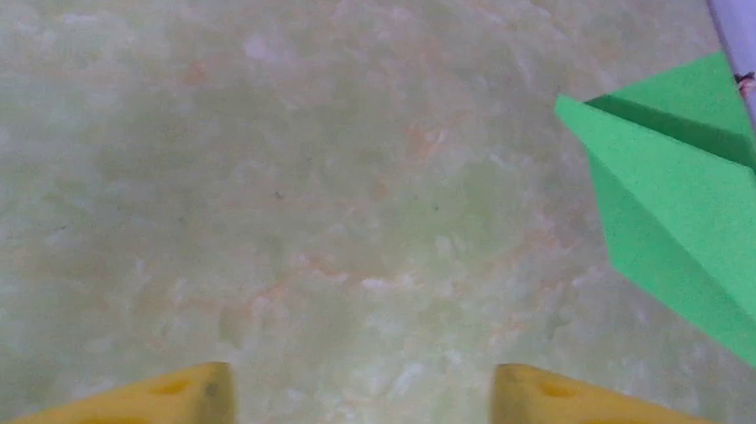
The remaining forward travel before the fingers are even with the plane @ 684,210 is 0.162 metres.
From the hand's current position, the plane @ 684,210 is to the right.
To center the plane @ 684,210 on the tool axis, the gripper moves 0.166 metres to the right and 0.063 metres down.
